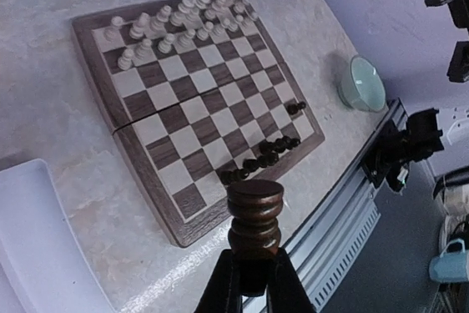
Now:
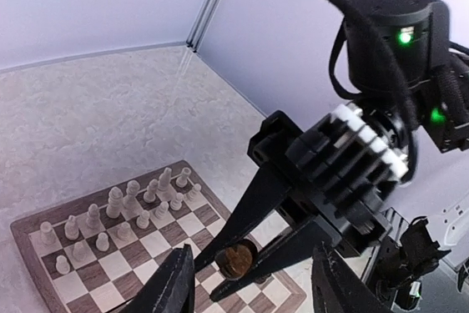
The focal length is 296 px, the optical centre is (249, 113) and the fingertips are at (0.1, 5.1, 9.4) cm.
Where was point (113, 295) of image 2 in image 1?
[169, 94]
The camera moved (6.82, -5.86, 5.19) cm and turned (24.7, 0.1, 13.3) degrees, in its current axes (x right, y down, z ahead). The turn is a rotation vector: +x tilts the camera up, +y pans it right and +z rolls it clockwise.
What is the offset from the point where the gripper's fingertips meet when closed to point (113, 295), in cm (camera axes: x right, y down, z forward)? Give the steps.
Same point in image 1: (169, 94)
Lens distortion: too large to triangulate
Depth ≈ 25.8 cm
Right of the camera ≈ -14.8 cm
Down from the camera ≈ 19.9 cm
Offset = (right, down, depth) - fingertips = (-14.8, 19.9, 25.8) - (0.1, 5.1, 9.4) = (-14.9, 14.8, 16.4) cm
Would the fingertips close on that exact spot? no
